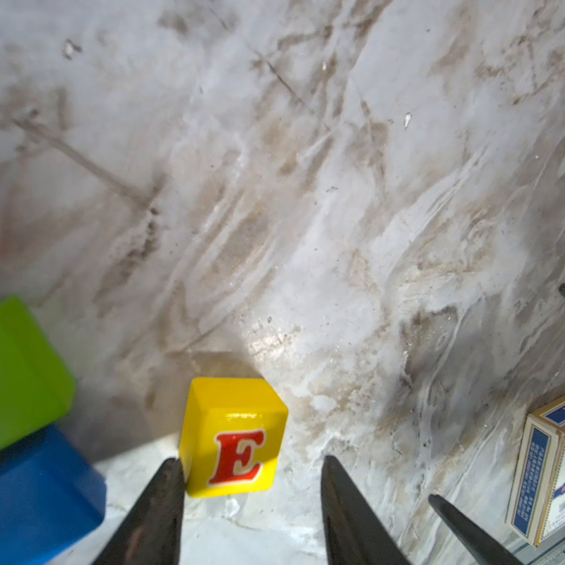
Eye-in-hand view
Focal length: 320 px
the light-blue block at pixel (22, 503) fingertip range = 0.061m
